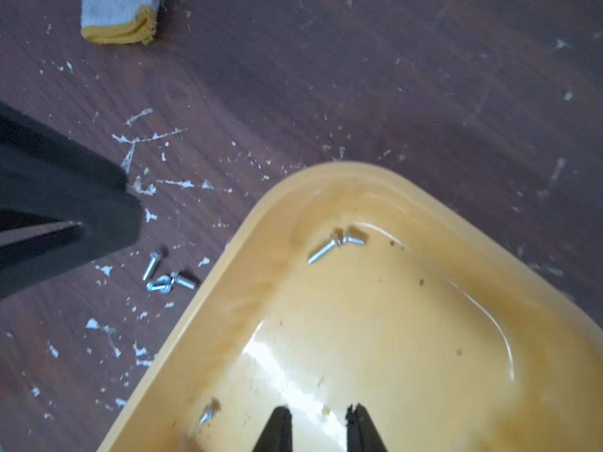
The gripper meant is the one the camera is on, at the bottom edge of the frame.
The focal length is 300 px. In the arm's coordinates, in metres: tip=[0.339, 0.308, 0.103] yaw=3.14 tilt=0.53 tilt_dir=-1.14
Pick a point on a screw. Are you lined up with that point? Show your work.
Screw: pixel (156, 255)
Where the gripper would land: (350, 351)
Error right in the picture ≈ -0.139 m
Error up in the picture ≈ 0.055 m
Picture right, in the arm's axes = (cos(yaw), sin(yaw)) = (cos(3.14), sin(3.14)) = (-1.000, 0.002)
Picture up, in the arm's axes = (-sin(yaw), cos(yaw)) = (-0.002, -1.000)
Move = error right × picture right + error up × picture up = -0.139 × (-1.000, 0.002) + 0.055 × (-0.002, -1.000) = (0.139, -0.055) m
Goal = tip + move = (0.339, 0.308) + (0.139, -0.055) = (0.478, 0.253) m
Distance to move = √(0.139² + (-0.055)²) = 0.149 m
Lined up (within 0.02 m)? 0.149 ≥ 0.02, so no
